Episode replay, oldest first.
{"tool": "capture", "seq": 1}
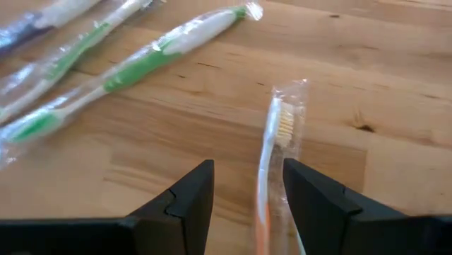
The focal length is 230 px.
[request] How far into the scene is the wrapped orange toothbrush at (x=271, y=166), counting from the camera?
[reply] 5.5 in
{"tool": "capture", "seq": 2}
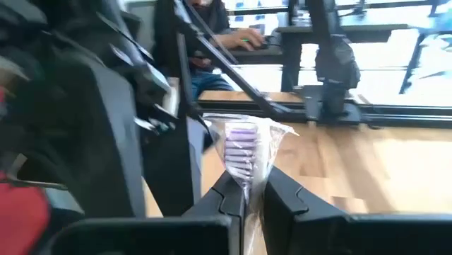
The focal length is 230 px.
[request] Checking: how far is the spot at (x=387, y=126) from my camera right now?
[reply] 19.3 in
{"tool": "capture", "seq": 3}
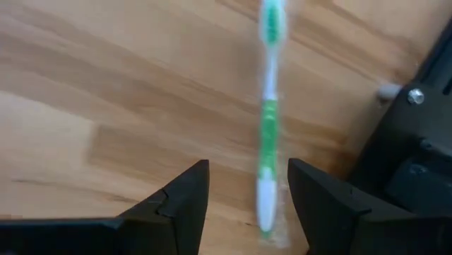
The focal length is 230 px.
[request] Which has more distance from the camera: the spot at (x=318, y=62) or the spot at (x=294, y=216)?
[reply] the spot at (x=294, y=216)
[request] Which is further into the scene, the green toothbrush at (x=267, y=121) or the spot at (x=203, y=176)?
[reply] the green toothbrush at (x=267, y=121)
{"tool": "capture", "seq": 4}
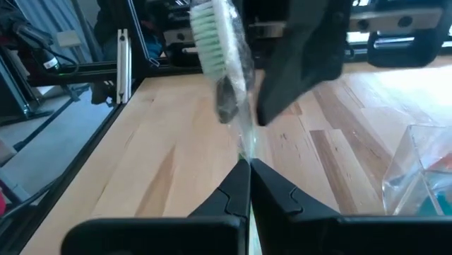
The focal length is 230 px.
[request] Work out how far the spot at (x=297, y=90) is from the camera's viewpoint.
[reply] 5.1 in
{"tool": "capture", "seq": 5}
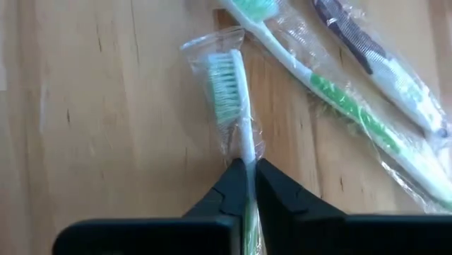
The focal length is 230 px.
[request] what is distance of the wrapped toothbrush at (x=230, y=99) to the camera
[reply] 3.8 in
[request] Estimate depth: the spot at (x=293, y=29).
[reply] 4.1 in
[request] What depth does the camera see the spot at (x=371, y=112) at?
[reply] 4.3 in
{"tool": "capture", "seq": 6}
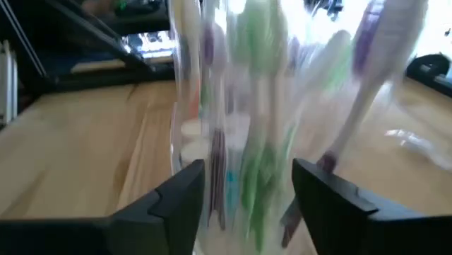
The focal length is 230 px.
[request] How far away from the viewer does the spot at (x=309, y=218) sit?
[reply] 3.5 in
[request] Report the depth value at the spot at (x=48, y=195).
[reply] 9.8 in
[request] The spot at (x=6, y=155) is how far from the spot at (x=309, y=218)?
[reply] 16.0 in
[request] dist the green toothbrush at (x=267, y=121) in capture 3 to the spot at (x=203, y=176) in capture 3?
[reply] 3.3 in
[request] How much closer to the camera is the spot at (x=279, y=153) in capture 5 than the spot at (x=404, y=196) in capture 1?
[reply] 1.1 in
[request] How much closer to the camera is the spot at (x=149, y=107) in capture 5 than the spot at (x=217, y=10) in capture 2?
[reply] 43.9 in
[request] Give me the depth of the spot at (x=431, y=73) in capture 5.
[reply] 4.4 in
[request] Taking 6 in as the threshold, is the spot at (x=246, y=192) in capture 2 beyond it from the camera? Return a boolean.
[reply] false
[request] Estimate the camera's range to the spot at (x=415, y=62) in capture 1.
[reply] 6.0 in
